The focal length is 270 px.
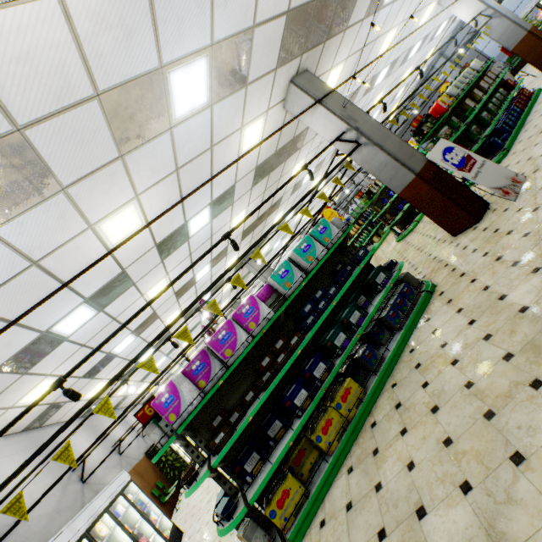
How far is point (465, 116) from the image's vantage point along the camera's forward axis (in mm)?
7648

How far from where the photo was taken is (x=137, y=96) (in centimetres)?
341

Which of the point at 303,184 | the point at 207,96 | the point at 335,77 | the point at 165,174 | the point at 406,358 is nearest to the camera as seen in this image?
the point at 406,358

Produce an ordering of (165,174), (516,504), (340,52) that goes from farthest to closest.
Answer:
(340,52)
(165,174)
(516,504)

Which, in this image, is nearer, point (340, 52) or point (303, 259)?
point (303, 259)

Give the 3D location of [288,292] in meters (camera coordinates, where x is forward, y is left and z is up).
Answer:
(4.62, -0.30, -0.37)

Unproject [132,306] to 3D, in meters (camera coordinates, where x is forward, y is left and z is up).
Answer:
(7.45, 3.81, -0.99)

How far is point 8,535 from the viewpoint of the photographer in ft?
15.6

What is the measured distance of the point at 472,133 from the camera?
7.50 m

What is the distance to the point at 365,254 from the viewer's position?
4.97 meters

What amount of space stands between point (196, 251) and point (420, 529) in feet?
25.0

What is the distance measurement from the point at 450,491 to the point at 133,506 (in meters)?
7.48

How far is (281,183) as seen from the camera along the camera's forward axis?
1062 cm

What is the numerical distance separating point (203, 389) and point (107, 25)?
4.30m

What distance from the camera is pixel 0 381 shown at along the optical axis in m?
5.07

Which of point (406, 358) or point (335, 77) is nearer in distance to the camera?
point (406, 358)

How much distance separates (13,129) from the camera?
2.62 m

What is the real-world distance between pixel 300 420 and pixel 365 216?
13.2 metres

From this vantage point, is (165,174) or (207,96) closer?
(207,96)

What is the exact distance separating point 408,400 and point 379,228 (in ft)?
43.0

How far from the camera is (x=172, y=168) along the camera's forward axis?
15.9 feet

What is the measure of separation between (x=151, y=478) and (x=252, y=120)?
1347 cm

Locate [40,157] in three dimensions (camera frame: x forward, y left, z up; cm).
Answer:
(298, 254, 125)
